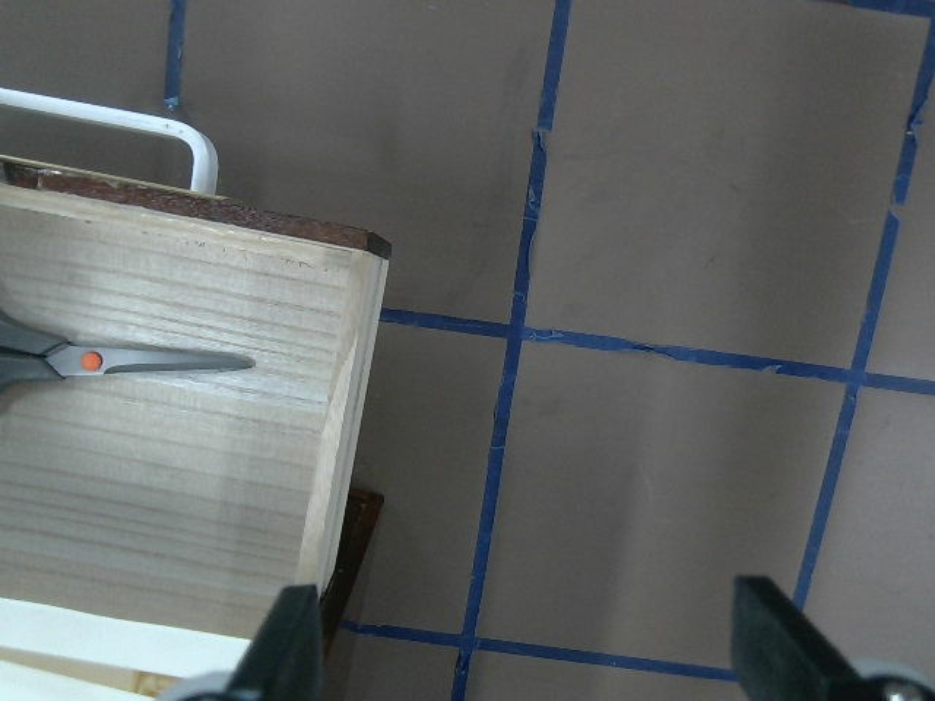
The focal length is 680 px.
Relative to my fingertips, how far to the side is the scissors at (34, 357)? Answer: left: 23.6 cm
Relative to my fingertips, how far to the side is the white bar handle at (24, 101)? Answer: left: 22.0 cm
Depth estimate for the white bar handle at (24, 101), please. Answer: 31.1 cm
After going 9 cm forward, am I still short of the scissors at (34, 357)? (Y/N) Answer: Y
How far is the white bar handle at (24, 101) displaced vertically from the end effector's aim, in the end effector frame? Answer: up: 16.0 cm
In the tool frame, what's the up-or-down component of the offset to the scissors at (34, 357) from the tool axis? Answer: up: 3.8 cm
